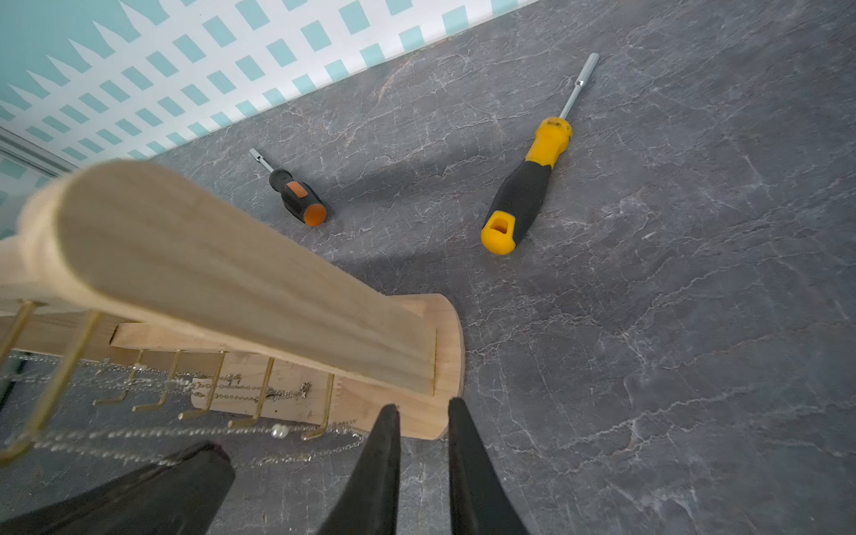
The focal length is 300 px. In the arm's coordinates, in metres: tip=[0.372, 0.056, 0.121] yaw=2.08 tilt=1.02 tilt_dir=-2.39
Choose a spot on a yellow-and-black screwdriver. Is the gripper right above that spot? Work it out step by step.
Yellow-and-black screwdriver: at (518, 199)
Going straight down, the gripper lands at: (488, 434)
Gap right in the image ≈ 0.042 m
Gap up in the image ≈ 0.136 m
Image right, in the arm's axes = (cos(yaw), sin(yaw)) = (cos(2.08), sin(2.08)) = (-0.487, 0.873)
Image up, in the arm's axes = (-sin(yaw), cos(yaw)) = (-0.873, -0.487)
Move = gap right · image right + gap up · image up = 0.042 · (-0.487, 0.873) + 0.136 · (-0.873, -0.487) = (-0.139, -0.030) m
Goal = tip + move = (0.372, 0.056) + (-0.139, -0.030) = (0.233, 0.026) m
Distance to move = √((-0.139)² + (-0.030)²) = 0.142 m
Lined up (within 0.02 m)? 0.142 ≥ 0.02, so no
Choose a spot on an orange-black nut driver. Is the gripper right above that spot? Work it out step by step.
Orange-black nut driver: at (301, 201)
Going straight down, the gripper lands at: (488, 434)
Gap right in the image ≈ -0.159 m
Gap up in the image ≈ 0.189 m
Image right, in the arm's axes = (cos(yaw), sin(yaw)) = (cos(2.08), sin(2.08)) = (-0.487, 0.873)
Image up, in the arm's axes = (-sin(yaw), cos(yaw)) = (-0.873, -0.487)
Move = gap right · image right + gap up · image up = -0.159 · (-0.487, 0.873) + 0.189 · (-0.873, -0.487) = (-0.088, -0.231) m
Goal = tip + move = (0.372, 0.056) + (-0.088, -0.231) = (0.284, -0.175) m
Distance to move = √((-0.088)² + (-0.231)²) = 0.247 m
Lined up (within 0.02 m)? 0.247 ≥ 0.02, so no
